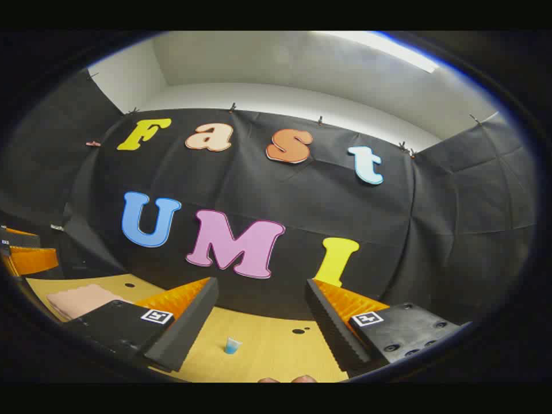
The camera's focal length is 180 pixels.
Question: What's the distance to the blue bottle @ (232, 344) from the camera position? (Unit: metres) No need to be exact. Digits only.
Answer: 0.35

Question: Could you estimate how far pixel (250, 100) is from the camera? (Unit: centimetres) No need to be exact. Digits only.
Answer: 92

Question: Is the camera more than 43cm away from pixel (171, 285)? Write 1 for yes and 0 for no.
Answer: 1

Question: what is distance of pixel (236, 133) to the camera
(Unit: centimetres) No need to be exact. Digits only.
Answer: 79

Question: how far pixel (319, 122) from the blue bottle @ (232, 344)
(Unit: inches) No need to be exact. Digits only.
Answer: 47

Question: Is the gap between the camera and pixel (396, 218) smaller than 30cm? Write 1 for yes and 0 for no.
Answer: 0

